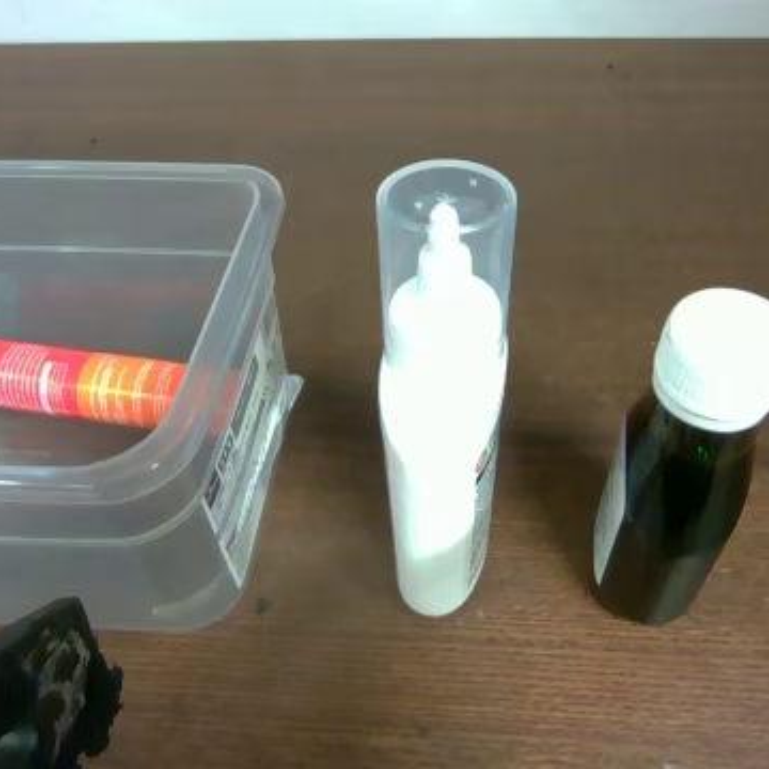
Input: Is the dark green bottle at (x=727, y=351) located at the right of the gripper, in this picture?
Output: yep
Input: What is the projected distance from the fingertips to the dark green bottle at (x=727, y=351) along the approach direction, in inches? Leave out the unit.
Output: 2.8
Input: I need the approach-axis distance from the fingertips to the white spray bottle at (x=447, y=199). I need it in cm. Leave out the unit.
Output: 8.1
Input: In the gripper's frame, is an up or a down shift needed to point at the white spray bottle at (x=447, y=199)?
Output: up
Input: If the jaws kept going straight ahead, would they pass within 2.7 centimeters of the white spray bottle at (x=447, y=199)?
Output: nope
